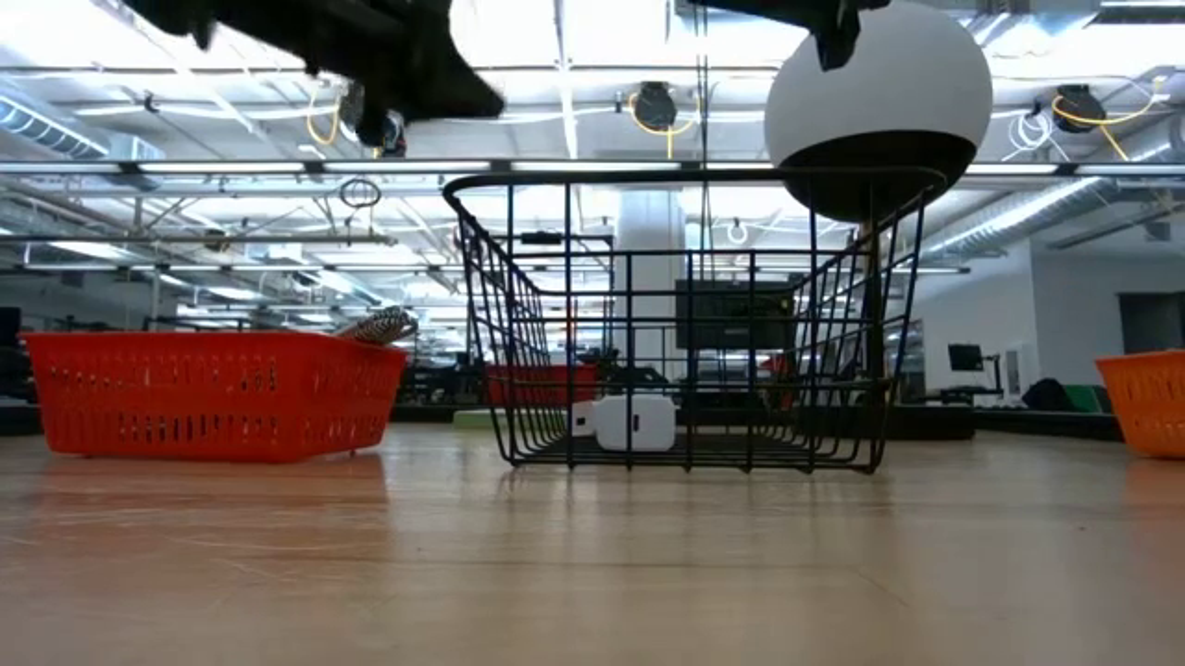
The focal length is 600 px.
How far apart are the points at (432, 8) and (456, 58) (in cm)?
8.8
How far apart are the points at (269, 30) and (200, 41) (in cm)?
4.3
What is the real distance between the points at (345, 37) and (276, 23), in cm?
4.2
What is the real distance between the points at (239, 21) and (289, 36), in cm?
3.0
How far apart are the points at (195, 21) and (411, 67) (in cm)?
14.1
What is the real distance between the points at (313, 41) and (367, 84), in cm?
4.5
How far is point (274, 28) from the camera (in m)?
0.398
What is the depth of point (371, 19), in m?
0.411
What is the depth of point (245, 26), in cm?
39.9
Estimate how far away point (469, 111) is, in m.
0.478
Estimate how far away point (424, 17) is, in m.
0.367
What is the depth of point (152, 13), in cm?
40.9
